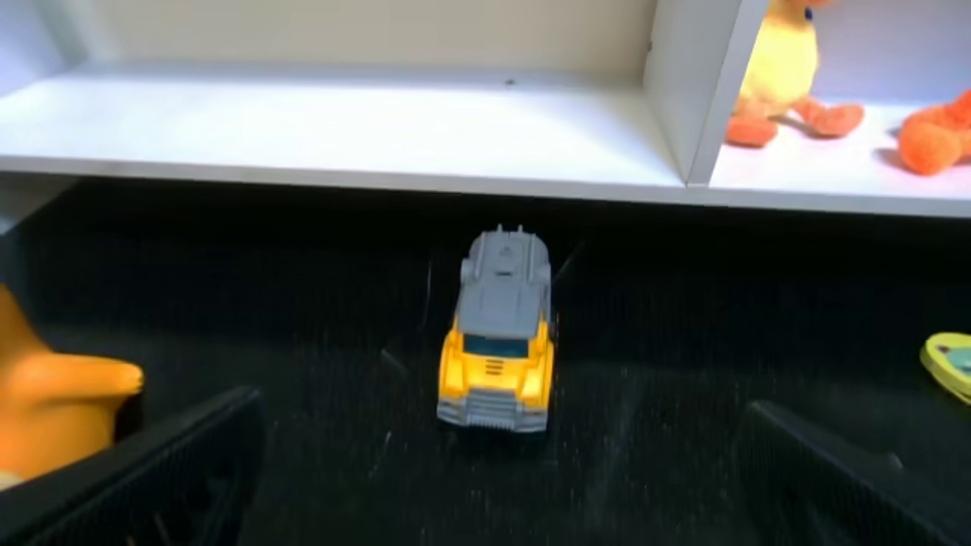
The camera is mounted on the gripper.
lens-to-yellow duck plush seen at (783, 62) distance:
32.1 cm
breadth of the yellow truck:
5.3 cm
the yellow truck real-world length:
10.9 cm
